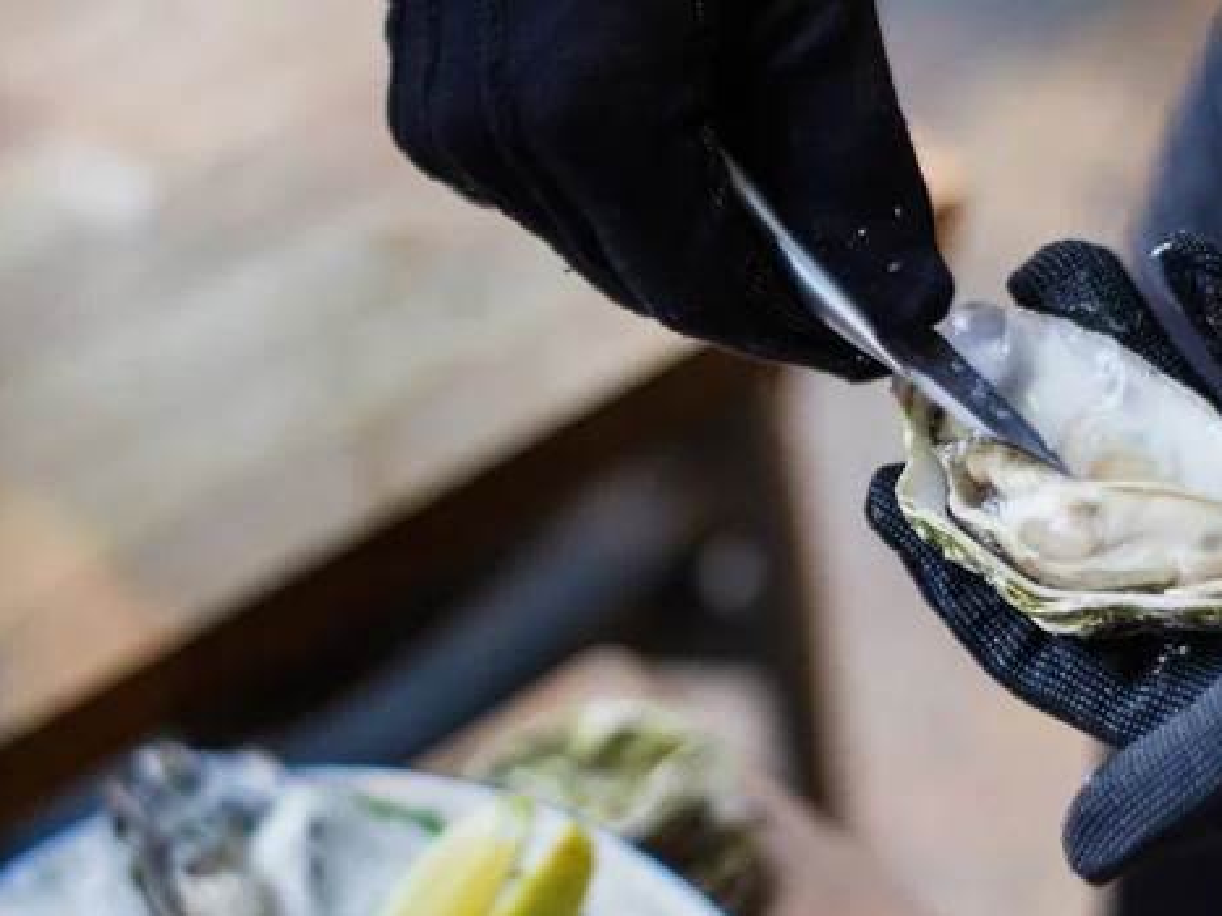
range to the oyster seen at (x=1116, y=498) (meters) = 0.585
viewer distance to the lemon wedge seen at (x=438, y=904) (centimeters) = 64.2
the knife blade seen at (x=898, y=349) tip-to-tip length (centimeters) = 9.4
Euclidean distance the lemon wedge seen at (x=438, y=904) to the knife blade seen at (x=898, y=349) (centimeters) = 16.6
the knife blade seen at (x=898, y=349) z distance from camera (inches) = 22.9
